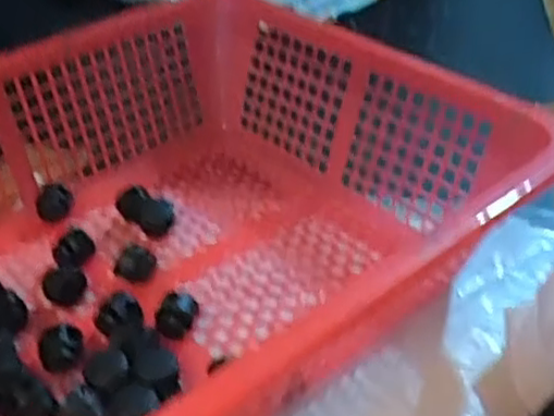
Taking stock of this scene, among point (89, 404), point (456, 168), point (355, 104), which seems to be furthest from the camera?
point (355, 104)

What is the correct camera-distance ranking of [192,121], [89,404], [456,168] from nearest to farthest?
[89,404]
[456,168]
[192,121]

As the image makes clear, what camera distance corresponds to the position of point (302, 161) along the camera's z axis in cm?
39.0

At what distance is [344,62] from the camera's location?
1.174 ft

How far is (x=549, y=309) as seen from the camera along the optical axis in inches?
10.67

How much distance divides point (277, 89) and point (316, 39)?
0.044m

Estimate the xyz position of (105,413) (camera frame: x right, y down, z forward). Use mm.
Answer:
(-59, 71, 256)

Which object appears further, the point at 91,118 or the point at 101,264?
the point at 91,118

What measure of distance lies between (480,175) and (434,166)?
0.024 m

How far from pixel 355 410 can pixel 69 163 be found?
19.0 cm

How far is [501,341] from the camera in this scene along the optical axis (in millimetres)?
311

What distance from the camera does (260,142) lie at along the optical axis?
1.332ft

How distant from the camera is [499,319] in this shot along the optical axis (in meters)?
0.320

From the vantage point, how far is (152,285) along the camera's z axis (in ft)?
1.049

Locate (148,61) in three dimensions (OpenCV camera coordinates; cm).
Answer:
(-6.7, -7.6, 38.8)

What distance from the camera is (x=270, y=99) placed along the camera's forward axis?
1.327 feet

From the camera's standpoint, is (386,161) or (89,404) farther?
(386,161)

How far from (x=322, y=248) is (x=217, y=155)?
3.65 inches

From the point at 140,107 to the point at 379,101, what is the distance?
0.127m

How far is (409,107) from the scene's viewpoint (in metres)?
0.343

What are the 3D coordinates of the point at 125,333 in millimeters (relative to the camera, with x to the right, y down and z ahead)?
(-57, 48, 282)

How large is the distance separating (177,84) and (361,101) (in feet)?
0.339
